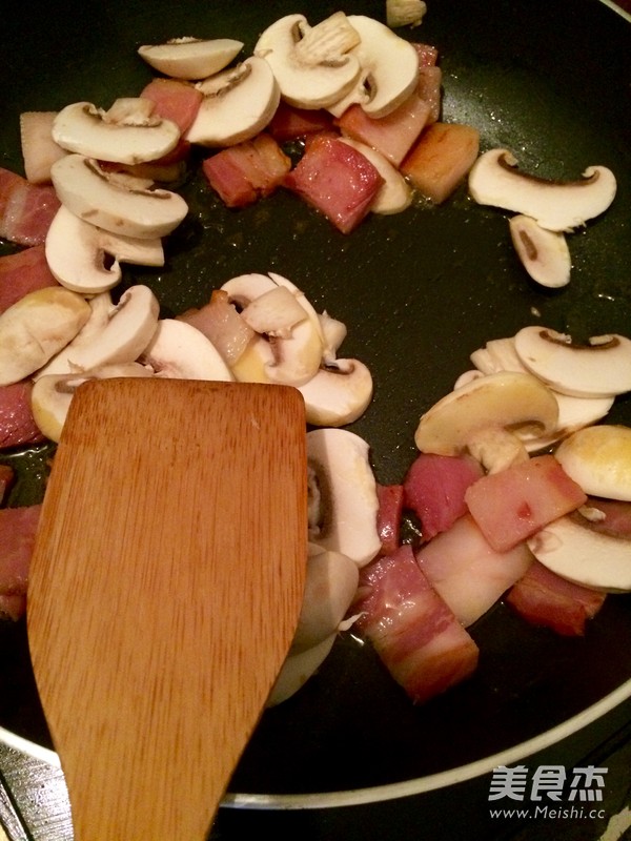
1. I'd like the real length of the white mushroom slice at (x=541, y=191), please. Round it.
My estimate is 0.04 m.
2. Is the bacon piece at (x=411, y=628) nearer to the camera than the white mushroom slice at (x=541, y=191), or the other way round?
Looks like the bacon piece.
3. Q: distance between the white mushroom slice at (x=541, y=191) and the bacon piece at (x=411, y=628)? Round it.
approx 0.13 m
